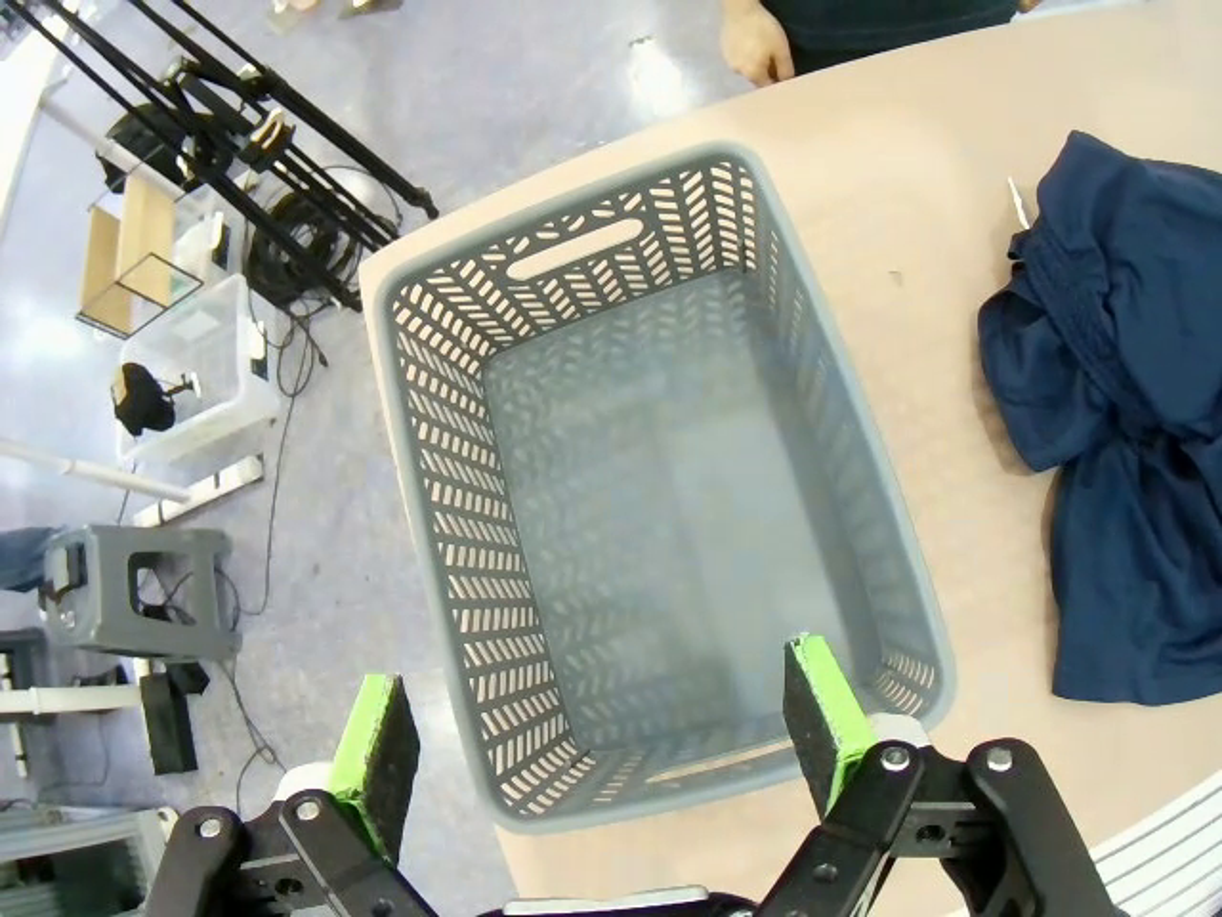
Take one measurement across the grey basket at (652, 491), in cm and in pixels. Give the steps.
Physical size ≈ 21.9 cm
Edges: (429, 573), (868, 419)
Size in pixels = sqrt((868 - 429)^2 + (573 - 419)^2) = 465 px
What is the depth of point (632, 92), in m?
1.521
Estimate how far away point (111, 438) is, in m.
1.919
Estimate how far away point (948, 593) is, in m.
0.380
